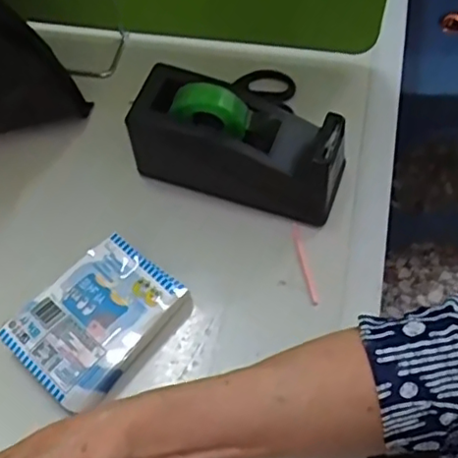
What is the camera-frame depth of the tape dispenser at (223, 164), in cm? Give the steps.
Edges: (132, 104), (345, 166)
Actual span across the view: about 15.7 cm
Apparent span = sqrt((345 - 132)^2 + (166 - 104)^2) = 222 px
Focal length: about 630 px
Depth = focal length * actual span / apparent span = 630 * 15.7 / 222 = 44.6 cm
